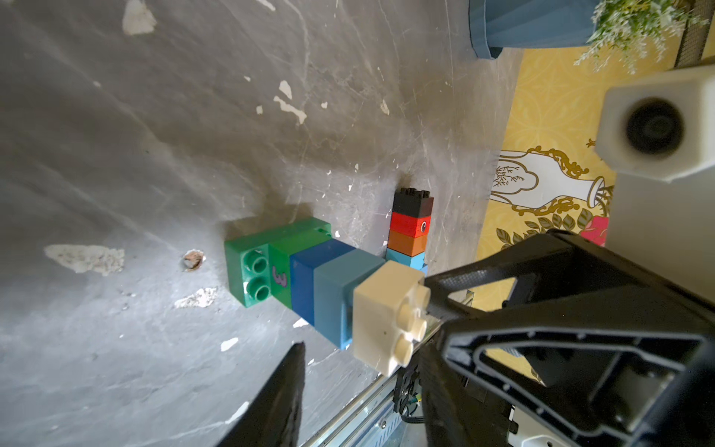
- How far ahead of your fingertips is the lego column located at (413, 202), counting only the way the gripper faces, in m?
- approx. 0.169 metres
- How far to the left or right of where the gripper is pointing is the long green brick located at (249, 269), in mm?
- left: 57 millimetres
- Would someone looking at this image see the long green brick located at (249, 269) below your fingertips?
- no
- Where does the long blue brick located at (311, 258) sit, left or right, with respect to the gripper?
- left
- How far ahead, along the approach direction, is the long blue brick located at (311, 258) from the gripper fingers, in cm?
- approx. 4.1 centimetres
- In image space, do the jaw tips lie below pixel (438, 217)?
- yes
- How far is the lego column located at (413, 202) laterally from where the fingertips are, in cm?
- right: 5.5 centimetres
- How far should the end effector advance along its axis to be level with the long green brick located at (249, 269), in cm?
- approx. 4.2 centimetres
